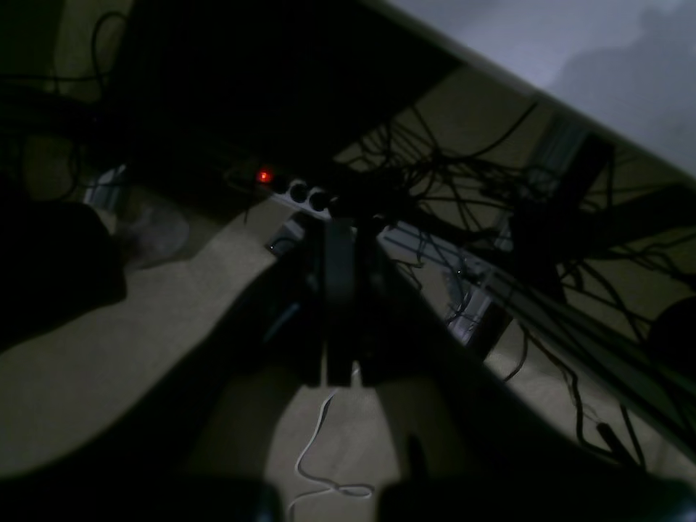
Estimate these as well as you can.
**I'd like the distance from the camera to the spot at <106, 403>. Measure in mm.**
961 mm

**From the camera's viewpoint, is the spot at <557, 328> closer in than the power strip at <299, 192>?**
yep

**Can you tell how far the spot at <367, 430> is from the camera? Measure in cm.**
101.0 cm

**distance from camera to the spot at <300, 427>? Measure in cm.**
101.5 cm

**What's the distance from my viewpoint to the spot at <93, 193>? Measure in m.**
0.817 m

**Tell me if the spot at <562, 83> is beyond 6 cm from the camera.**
yep

